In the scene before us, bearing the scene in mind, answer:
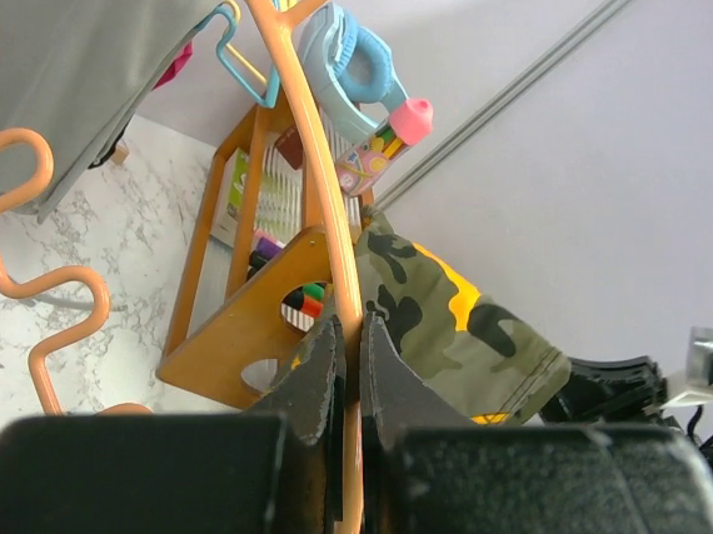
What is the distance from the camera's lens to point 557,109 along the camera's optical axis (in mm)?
1018

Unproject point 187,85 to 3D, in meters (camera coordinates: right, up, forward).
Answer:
(-0.292, 0.313, 0.842)

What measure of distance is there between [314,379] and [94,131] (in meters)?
0.36

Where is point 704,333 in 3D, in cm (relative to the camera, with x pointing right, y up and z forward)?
(28.4, -5.4, 39.2)

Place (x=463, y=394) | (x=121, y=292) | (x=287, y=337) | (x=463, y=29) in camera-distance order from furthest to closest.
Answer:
(x=463, y=29)
(x=121, y=292)
(x=287, y=337)
(x=463, y=394)

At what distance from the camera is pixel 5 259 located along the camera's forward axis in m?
0.55

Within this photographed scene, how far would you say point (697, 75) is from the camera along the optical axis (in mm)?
853

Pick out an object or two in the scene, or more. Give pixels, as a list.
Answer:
- orange hanger [313,154]

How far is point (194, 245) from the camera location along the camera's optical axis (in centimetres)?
74.6

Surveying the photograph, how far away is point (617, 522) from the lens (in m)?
0.03

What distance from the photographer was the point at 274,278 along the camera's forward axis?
48.2cm

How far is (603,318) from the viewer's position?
883 mm

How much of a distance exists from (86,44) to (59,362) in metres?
0.34

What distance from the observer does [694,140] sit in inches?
32.96

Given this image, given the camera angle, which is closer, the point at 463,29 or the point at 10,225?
the point at 10,225

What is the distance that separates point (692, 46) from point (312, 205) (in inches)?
32.49

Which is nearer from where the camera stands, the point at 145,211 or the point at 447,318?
the point at 447,318

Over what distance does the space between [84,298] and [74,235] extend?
94 millimetres
